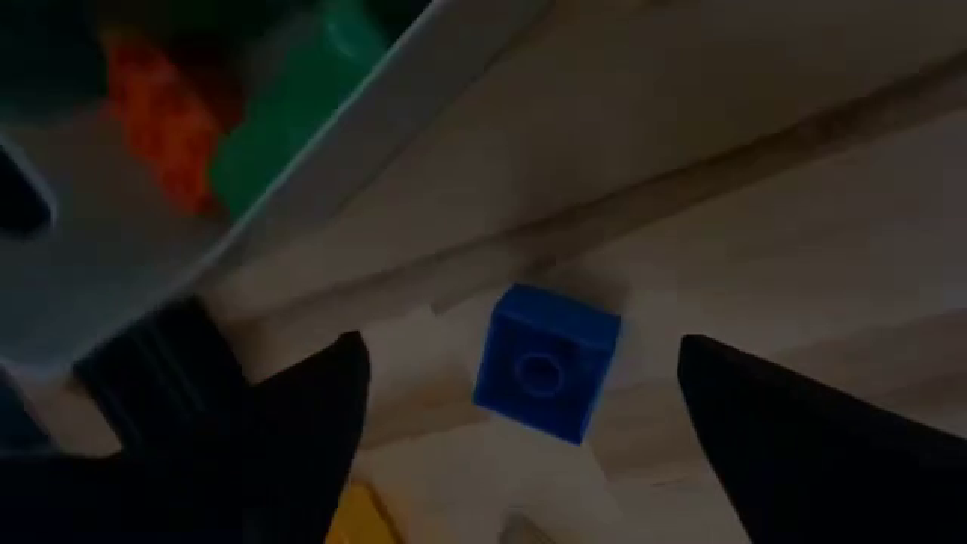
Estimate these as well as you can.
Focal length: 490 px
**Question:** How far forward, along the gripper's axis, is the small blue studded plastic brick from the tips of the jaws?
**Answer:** About 1.7 centimeters.

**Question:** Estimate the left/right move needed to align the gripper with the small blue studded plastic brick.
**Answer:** 0.7 centimeters to the right.

